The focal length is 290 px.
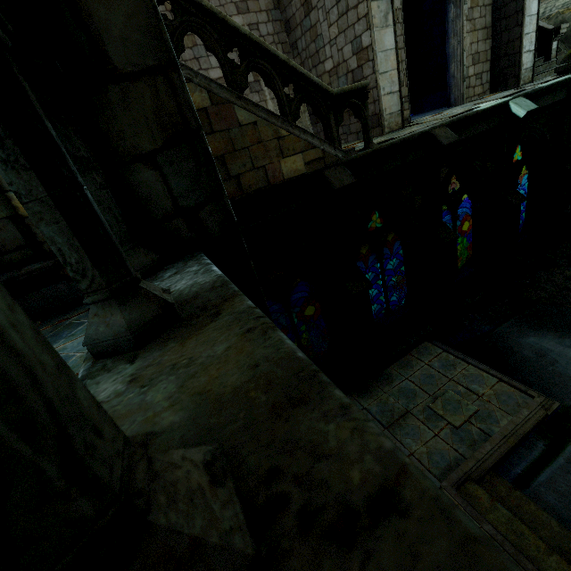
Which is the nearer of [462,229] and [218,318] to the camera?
[218,318]

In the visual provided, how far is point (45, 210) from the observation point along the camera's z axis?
95cm

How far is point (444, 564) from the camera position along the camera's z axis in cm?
38

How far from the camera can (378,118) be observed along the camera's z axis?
847 centimetres

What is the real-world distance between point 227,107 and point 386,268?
27640mm

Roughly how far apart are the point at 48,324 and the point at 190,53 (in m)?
9.49

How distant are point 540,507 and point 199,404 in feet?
25.2

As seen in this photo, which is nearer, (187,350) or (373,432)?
(373,432)

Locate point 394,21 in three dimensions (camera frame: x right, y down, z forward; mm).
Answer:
(2928, -7063, 7648)

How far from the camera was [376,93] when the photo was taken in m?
8.15

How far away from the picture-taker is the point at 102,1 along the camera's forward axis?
1586 millimetres

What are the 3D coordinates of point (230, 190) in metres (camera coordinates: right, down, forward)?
(-1.03, -1.78, 5.34)

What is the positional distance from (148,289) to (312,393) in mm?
843

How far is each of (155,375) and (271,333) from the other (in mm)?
406

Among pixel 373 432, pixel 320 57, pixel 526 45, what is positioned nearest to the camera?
pixel 373 432

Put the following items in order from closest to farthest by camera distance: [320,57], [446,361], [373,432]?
[373,432], [446,361], [320,57]

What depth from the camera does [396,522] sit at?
435 mm

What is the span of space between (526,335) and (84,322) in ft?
37.4

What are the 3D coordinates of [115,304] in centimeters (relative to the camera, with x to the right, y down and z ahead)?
(-65, 7, 110)

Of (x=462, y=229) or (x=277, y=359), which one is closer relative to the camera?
(x=277, y=359)

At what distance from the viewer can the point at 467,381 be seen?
7676 millimetres

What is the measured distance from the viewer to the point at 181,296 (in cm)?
149

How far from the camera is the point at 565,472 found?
5.70m
